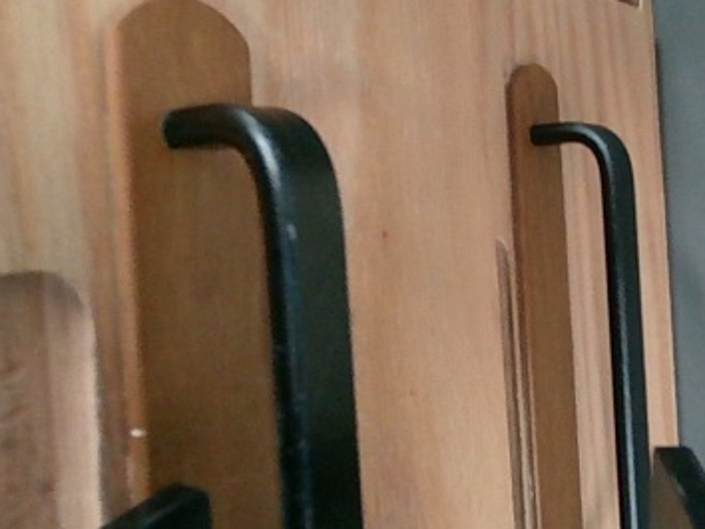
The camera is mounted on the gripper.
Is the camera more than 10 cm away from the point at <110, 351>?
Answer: Yes.
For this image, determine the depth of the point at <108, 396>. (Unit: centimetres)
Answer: 14.5 cm.
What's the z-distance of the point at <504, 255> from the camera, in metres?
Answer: 0.240 m.
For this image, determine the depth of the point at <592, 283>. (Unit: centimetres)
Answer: 27.8 cm.
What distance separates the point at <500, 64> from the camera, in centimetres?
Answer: 24.2 cm.
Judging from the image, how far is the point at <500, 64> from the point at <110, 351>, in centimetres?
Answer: 15.5 cm.
